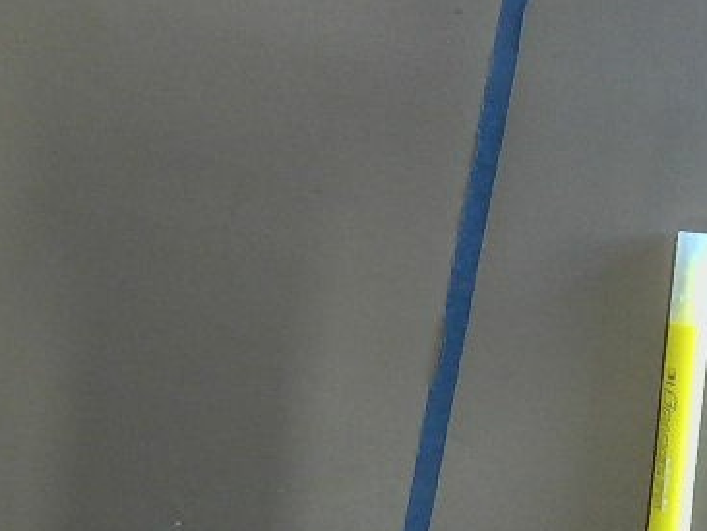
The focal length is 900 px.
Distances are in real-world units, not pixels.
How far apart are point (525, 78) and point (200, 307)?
155 millimetres

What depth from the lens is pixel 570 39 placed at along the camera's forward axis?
33.8cm

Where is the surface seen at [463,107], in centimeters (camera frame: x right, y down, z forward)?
(4.3, -6.1, 34.3)

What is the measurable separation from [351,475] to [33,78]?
0.20 meters

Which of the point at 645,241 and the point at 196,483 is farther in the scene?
the point at 196,483

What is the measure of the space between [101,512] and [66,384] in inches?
2.07

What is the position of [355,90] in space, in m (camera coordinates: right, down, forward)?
(0.001, -0.068, 0.347)

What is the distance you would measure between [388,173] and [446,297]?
0.176 ft

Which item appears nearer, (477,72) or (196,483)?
(477,72)

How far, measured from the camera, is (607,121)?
33.9 cm

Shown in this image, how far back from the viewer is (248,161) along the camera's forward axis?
0.35 metres

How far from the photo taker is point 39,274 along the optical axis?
0.36m

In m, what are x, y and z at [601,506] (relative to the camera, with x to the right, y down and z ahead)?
(0.098, 0.096, 0.350)

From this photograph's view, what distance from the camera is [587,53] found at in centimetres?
33.7

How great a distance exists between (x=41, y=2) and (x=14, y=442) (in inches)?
6.75

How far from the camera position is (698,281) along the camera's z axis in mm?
334

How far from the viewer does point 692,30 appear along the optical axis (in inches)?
13.10

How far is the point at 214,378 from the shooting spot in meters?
0.36

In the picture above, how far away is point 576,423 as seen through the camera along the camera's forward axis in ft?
1.14

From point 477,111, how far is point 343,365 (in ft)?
0.37
